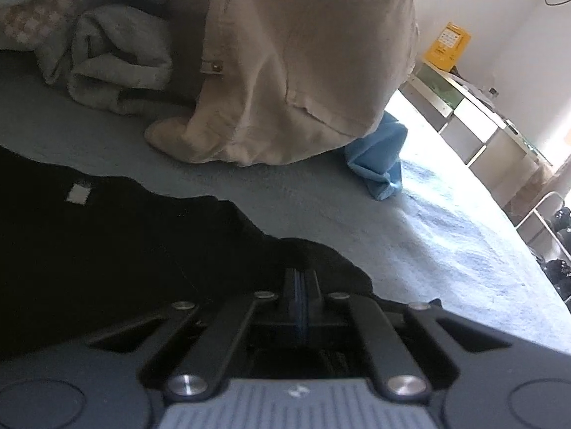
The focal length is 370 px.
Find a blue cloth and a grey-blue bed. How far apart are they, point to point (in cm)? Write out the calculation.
Blue cloth: at (379, 164), depth ~ 36.6 cm
Grey-blue bed: at (418, 239), depth ~ 36.1 cm
Offset across the image ~ 8.6 cm
Depth offset = 36.6 - 36.1 = 0.5 cm
Distance = sqrt(offset across the image**2 + depth offset**2) = sqrt(8.6**2 + 0.5**2) = 8.6 cm
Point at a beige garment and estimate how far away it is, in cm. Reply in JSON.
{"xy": [294, 50], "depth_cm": 22.0}
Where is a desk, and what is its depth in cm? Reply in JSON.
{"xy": [468, 110], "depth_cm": 162.8}
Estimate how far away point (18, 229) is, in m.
0.126
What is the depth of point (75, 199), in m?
0.157
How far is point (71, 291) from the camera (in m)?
0.124
